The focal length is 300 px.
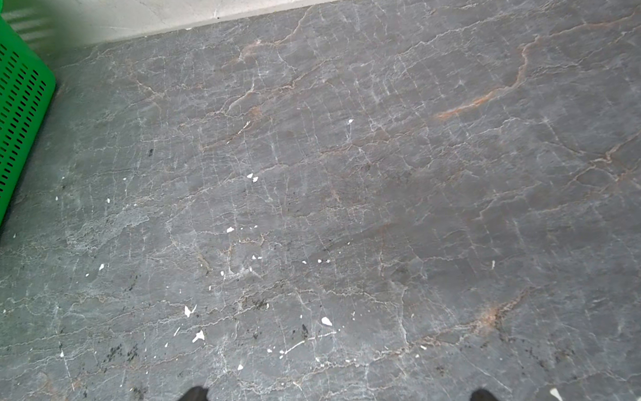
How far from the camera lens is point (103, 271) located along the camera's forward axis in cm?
30.6

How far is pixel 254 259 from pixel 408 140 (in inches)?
6.68

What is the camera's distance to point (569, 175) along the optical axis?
227 mm

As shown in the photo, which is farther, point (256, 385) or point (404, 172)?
point (404, 172)

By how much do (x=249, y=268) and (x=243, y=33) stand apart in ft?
0.885

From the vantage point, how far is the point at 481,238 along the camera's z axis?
22.6cm

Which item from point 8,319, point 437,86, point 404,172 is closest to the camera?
point 404,172

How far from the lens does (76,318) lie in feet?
0.959

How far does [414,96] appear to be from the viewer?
29.2 centimetres

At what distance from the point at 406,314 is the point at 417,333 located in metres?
0.015

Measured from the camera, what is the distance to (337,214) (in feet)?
0.871

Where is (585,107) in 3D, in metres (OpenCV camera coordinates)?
(0.223, -0.072, 0.245)

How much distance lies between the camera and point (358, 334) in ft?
0.729

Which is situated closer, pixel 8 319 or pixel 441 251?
pixel 441 251

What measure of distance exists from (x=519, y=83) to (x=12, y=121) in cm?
54.0

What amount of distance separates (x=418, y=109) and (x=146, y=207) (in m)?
0.284

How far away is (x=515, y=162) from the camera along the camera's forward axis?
242 millimetres

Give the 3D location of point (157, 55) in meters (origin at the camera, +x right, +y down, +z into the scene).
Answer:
(-0.201, -0.166, 0.413)

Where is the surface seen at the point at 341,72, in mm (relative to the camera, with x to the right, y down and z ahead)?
(23, -122, 326)

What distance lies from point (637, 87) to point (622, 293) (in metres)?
0.165

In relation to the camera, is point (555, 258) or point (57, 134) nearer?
point (555, 258)

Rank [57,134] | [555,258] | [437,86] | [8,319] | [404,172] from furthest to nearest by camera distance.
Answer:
[57,134], [8,319], [437,86], [404,172], [555,258]

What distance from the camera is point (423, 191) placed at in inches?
9.95
